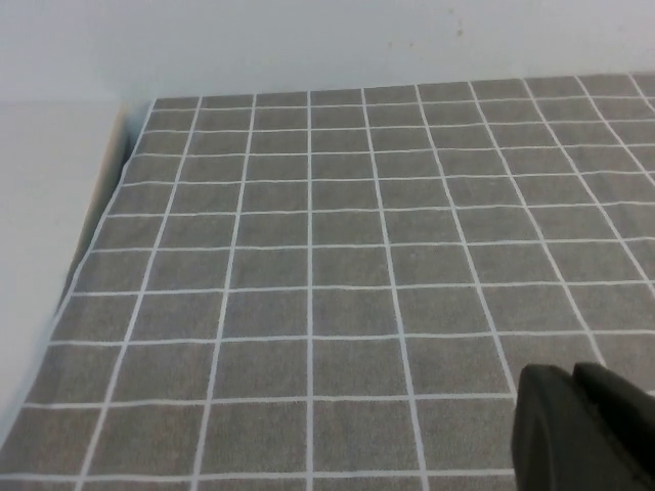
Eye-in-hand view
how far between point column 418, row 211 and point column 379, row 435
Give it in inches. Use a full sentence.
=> The estimated distance from point column 379, row 435 to point column 418, row 211 is 7.1 in.
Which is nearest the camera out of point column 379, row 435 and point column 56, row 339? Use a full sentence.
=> Of point column 379, row 435 and point column 56, row 339, the camera is closer to point column 379, row 435.
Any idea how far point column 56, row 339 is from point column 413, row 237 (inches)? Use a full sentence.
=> The vector from point column 56, row 339 to point column 413, row 237 has a length of 8.5 in.
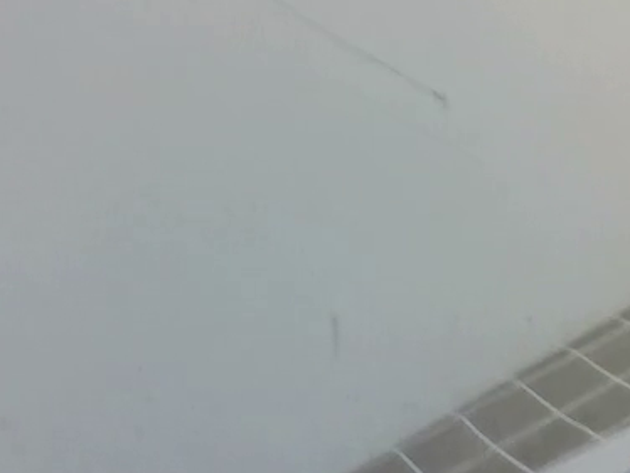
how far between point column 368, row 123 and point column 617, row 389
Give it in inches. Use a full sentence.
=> The estimated distance from point column 617, row 389 to point column 368, row 123 is 9.2 in.
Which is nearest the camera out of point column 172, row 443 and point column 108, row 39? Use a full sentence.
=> Of point column 172, row 443 and point column 108, row 39, the camera is closer to point column 108, row 39.
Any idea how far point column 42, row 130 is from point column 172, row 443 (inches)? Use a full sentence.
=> The vector from point column 42, row 130 to point column 172, row 443 has a length of 7.4 in.
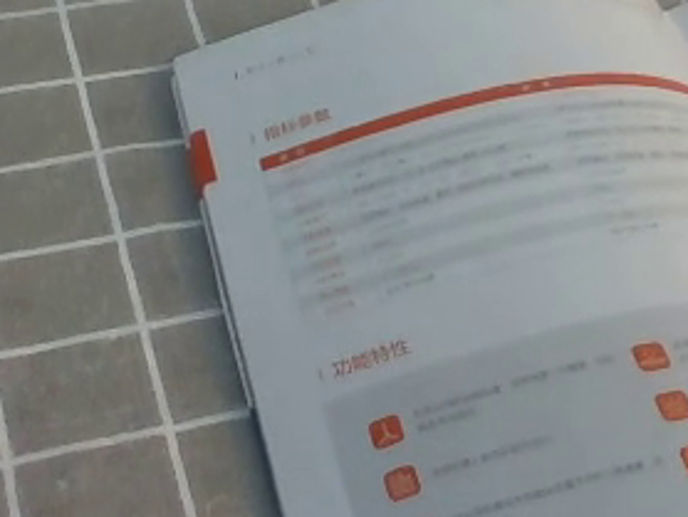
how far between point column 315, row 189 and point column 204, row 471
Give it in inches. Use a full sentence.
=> The estimated distance from point column 204, row 471 to point column 315, row 189 is 4.1 in.
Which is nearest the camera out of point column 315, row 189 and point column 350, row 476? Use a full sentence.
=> Of point column 315, row 189 and point column 350, row 476, the camera is closer to point column 350, row 476.
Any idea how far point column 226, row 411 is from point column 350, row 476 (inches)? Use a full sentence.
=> The vector from point column 226, row 411 to point column 350, row 476 has a length of 1.9 in.
